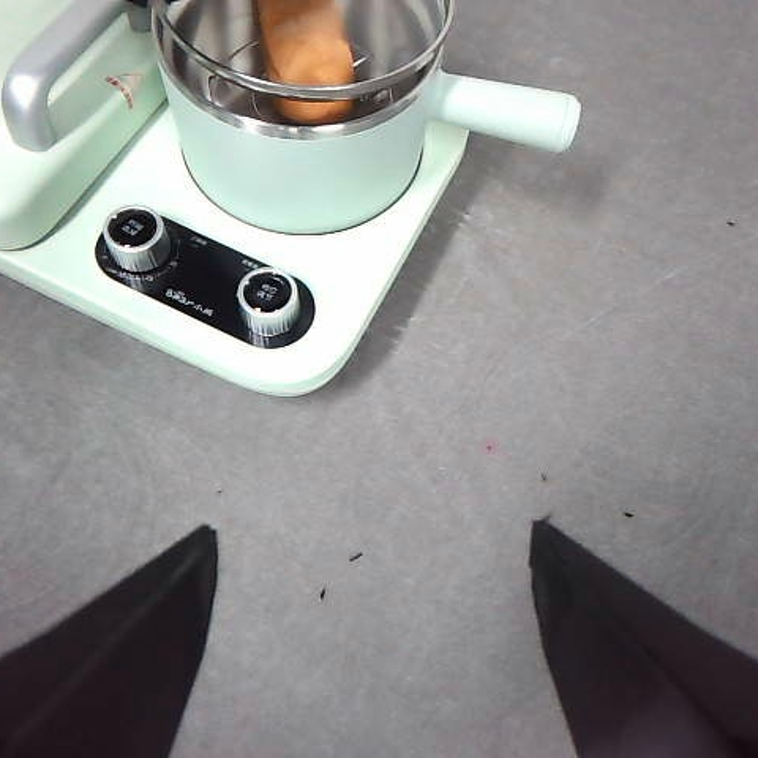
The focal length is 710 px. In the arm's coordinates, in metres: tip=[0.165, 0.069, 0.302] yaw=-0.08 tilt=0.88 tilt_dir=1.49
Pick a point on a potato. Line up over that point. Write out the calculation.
Potato: pixel (305, 57)
Where the gripper would land: (361, 699)
Gap right in the image: about -0.037 m
Gap up in the image: about 0.298 m
Image right, in the arm's axes = (cos(yaw), sin(yaw)) = (cos(-0.08), sin(-0.08)) = (0.997, -0.080)
Image up, in the arm's axes = (-sin(yaw), cos(yaw)) = (0.080, 0.997)
Move = gap right * image right + gap up * image up = -0.037 * (0.997, -0.080) + 0.298 * (0.080, 0.997) = (-0.013, 0.300) m
Goal = tip + move = (0.165, 0.069) + (-0.013, 0.300) = (0.152, 0.369) m
Length of the move = sqrt((-0.013)^2 + 0.300^2) = 0.300 m
Lined up already (within 0.02 m)? 0.300 >= 0.02, so no
